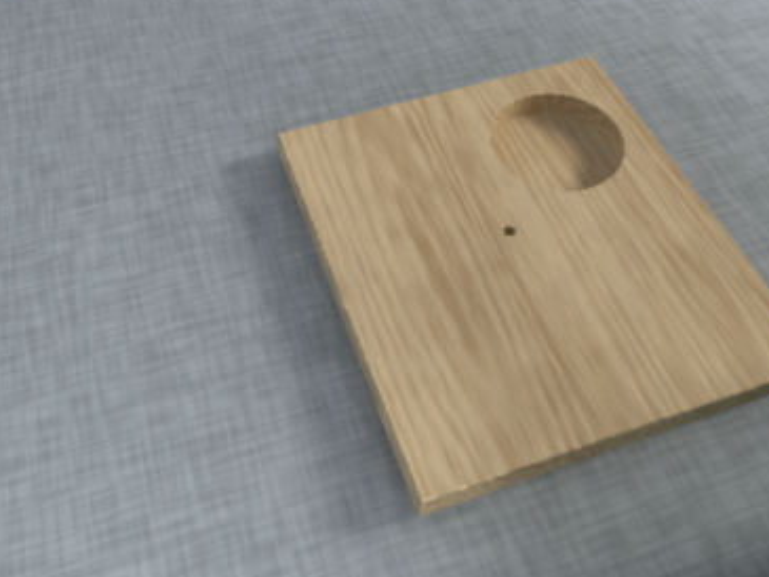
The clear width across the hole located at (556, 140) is 5.0 cm.
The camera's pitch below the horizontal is 56°.
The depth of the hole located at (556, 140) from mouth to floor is 1.0 cm.
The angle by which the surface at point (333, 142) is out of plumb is 90°.
